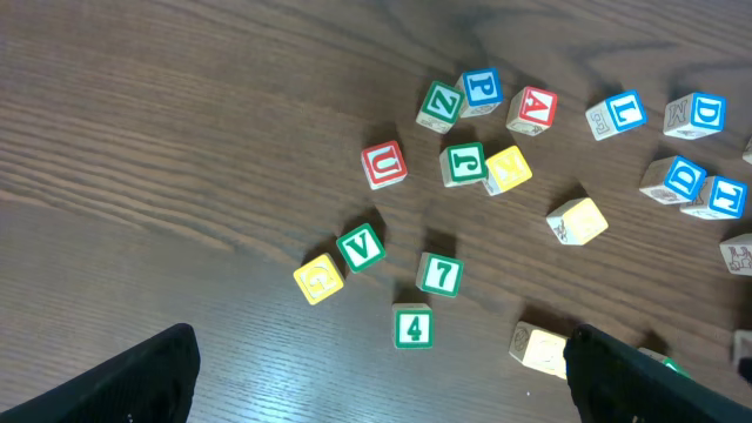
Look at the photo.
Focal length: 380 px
Moving the gripper left: does that take it away from the yellow block at pixel 510,172? Reply YES or NO.
Answer: YES
Which horizontal direction in the frame leads the wooden block at pixel 696,112 to the yellow block at pixel 510,172?
Answer: left
With a forward move of 400 mm, do the fingertips end up short of where they'd be level with the yellow block at pixel 510,172? Reply YES or NO.
Answer: NO
